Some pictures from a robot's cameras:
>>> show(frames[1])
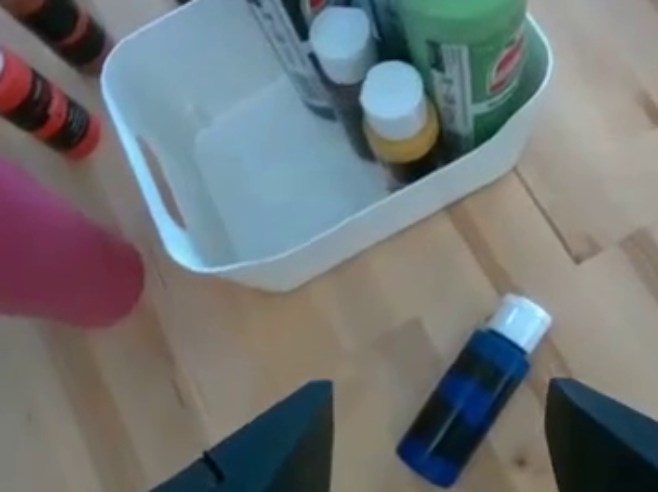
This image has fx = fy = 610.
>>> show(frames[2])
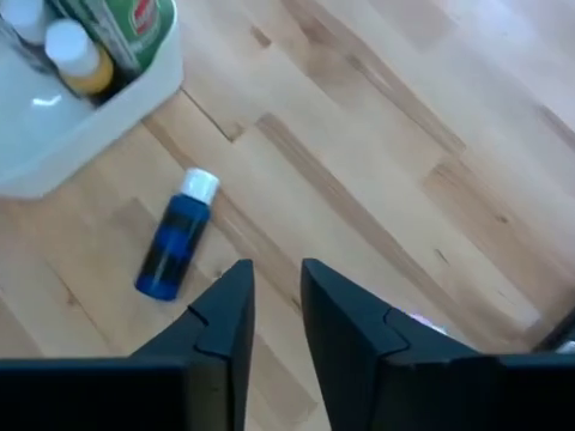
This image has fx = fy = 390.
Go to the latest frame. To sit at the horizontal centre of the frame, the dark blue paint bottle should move right.
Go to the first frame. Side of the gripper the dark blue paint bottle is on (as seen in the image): right
